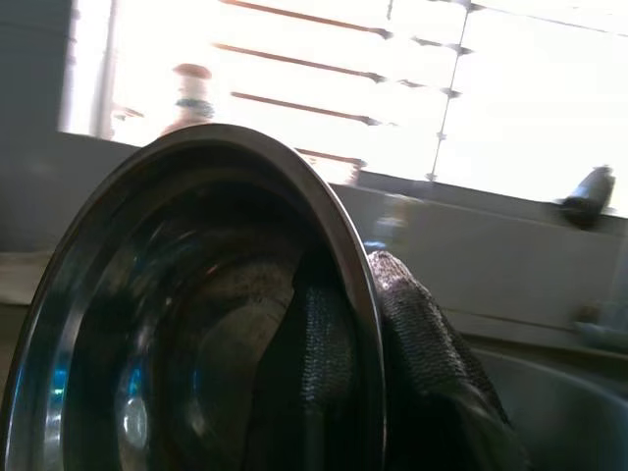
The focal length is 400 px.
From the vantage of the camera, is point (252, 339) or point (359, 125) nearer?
point (252, 339)

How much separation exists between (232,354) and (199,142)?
74 millimetres

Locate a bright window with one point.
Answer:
(412, 88)

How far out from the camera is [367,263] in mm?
72

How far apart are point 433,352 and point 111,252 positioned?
126 millimetres

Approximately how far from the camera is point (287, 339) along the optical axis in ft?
0.21

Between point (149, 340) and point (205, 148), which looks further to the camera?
point (149, 340)

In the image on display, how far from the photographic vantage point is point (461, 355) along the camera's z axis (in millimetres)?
62

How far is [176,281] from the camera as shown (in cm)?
15.1

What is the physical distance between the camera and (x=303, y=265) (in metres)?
0.08

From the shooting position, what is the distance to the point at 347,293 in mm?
69

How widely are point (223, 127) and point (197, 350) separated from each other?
0.279 ft

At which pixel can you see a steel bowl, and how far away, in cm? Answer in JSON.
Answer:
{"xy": [187, 324], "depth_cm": 15.0}

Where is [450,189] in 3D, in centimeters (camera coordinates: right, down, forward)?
(22.7, -6.8, 66.3)

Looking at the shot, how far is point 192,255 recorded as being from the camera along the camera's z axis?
15.0cm

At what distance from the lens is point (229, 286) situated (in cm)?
14.6

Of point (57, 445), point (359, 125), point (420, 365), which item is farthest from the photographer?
point (359, 125)

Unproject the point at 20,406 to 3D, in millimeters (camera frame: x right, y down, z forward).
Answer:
(-96, 57, 129)

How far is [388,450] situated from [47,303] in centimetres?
13.2
